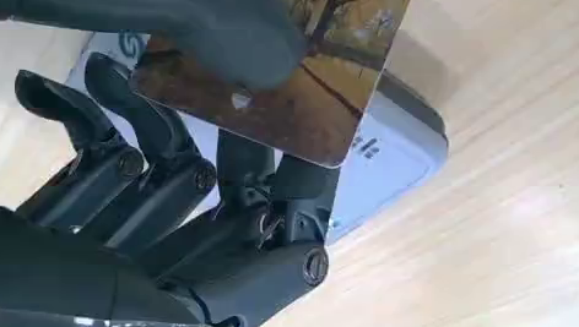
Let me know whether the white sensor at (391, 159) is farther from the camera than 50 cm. no
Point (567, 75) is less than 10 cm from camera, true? no
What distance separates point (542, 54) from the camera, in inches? I'd estimate 7.8 in.
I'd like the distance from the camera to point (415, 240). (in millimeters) Its depth is about 278 mm.
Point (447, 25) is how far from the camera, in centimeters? 18.9 cm, roughly.
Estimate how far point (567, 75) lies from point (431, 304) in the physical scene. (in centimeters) My estimate is 17.4 cm.
